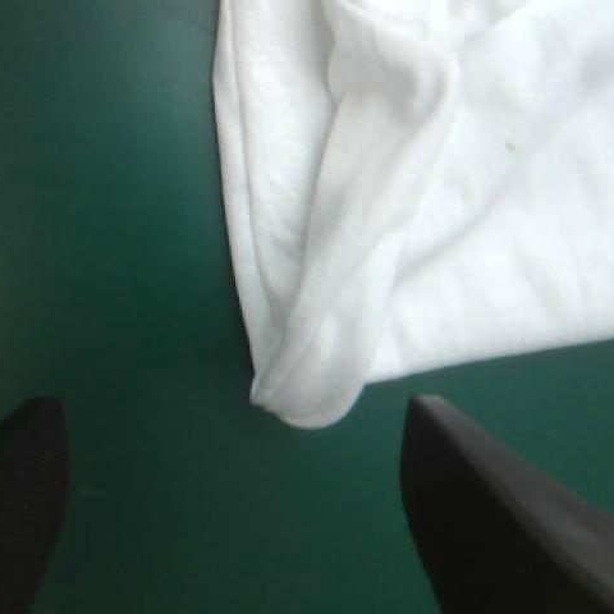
(1) Distance between end-effector fingertips and the T-shirt near <303, 399>? Roughly is fine. Spell it out.
Solution: Five centimetres.
